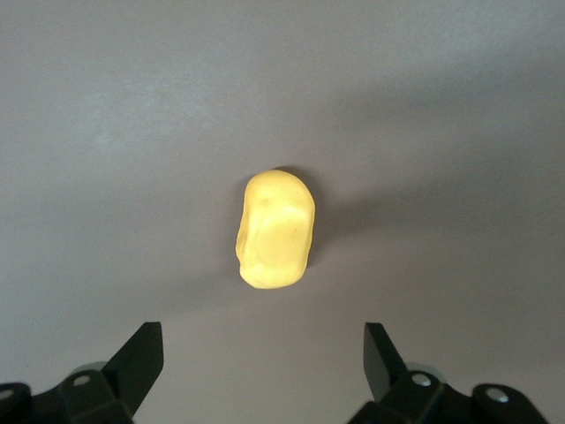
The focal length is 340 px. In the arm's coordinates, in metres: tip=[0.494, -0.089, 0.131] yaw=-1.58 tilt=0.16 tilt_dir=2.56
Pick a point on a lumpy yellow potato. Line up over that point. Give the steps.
Lumpy yellow potato: pixel (274, 243)
Where the gripper would land: (284, 262)
Gap right in the picture ≈ -0.007 m
Gap up in the picture ≈ 0.016 m
Picture right, in the arm's axes = (cos(yaw), sin(yaw)) = (cos(-1.58), sin(-1.58)) = (-0.009, -1.000)
Picture up, in the arm's axes = (-sin(yaw), cos(yaw)) = (1.000, -0.009)
Move = gap right * picture right + gap up * picture up = -0.007 * (-0.009, -1.000) + 0.016 * (1.000, -0.009) = (0.016, 0.007) m
Goal = tip + move = (0.494, -0.089) + (0.016, 0.007) = (0.510, -0.082) m
Length of the move = sqrt(0.016^2 + 0.007^2) = 0.017 m
Lined up to begin with (within 0.02 m)? 0.017 < 0.02, so yes
